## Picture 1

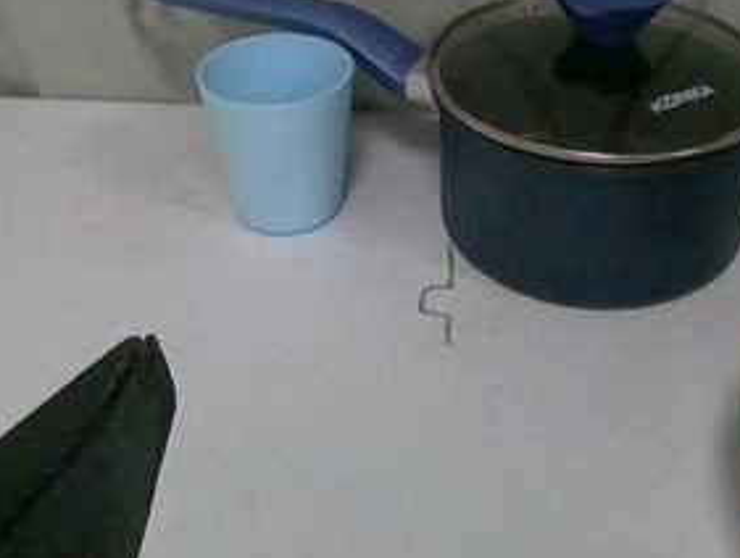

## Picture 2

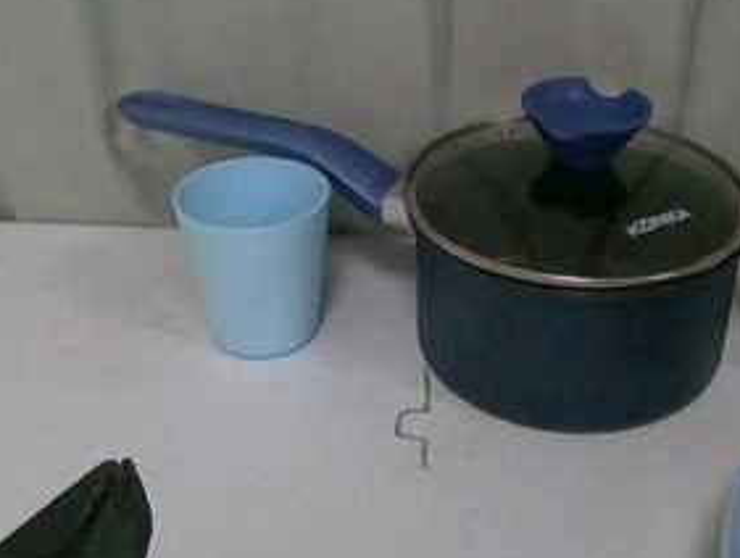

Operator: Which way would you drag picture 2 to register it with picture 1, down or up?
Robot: up
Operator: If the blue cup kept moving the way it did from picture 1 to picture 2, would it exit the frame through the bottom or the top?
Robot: the bottom
